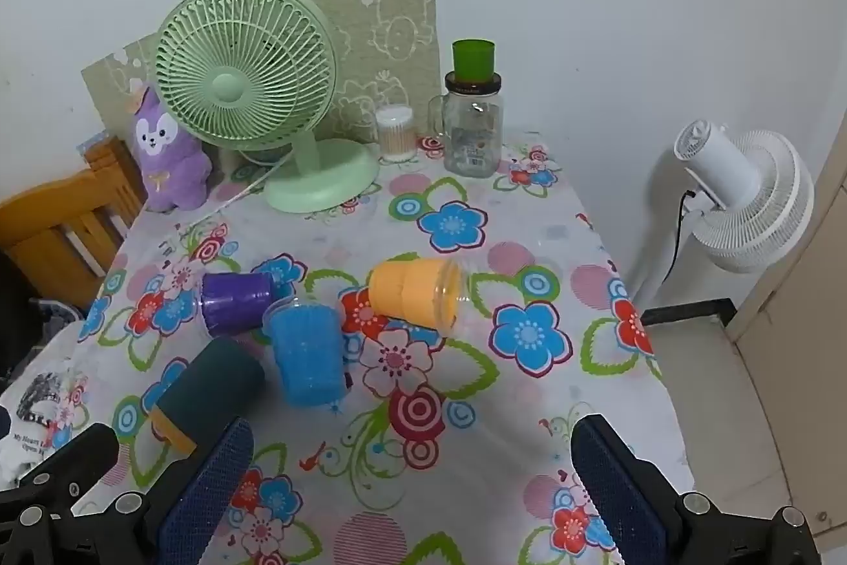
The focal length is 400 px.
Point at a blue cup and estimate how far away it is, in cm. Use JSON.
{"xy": [304, 329], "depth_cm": 32.2}
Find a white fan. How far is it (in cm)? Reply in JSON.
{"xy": [731, 227], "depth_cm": 51.1}
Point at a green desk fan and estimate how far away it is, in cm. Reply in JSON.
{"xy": [247, 72], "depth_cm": 31.7}
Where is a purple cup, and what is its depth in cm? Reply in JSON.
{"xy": [232, 300], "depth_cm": 36.3}
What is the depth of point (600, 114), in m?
0.593
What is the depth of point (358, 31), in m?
0.473
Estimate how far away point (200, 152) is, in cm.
52.8
